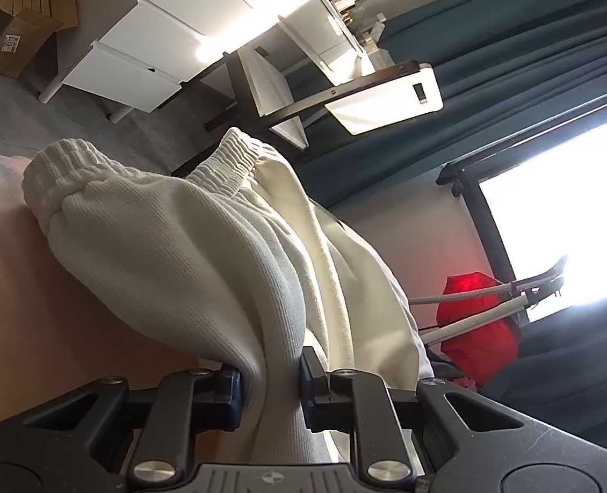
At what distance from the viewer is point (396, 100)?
1.220m

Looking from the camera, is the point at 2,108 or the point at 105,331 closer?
the point at 105,331

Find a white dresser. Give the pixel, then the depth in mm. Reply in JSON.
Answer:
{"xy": [172, 29], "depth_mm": 876}

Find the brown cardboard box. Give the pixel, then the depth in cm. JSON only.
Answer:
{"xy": [19, 37], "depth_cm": 73.4}

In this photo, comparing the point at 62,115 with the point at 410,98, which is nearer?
the point at 62,115

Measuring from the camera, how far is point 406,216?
1.812 meters

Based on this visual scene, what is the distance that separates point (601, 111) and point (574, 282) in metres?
0.854

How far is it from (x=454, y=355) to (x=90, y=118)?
1.502 metres

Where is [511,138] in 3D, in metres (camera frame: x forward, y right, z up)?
(1.679, 0.995, 0.512)

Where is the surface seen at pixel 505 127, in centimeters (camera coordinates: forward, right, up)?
(156.0, 89.9, 52.5)

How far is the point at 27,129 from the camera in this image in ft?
2.795

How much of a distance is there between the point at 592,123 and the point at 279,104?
1512 mm

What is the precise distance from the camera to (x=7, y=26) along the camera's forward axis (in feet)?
2.229

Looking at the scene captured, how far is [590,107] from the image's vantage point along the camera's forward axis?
58.77 inches

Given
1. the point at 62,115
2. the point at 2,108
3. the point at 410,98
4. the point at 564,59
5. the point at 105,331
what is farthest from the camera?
the point at 564,59

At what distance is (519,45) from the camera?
5.019 feet

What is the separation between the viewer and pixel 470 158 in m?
1.757

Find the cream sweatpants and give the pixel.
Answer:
[183, 255]

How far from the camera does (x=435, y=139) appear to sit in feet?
5.472

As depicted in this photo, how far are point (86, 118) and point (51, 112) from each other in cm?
13.9
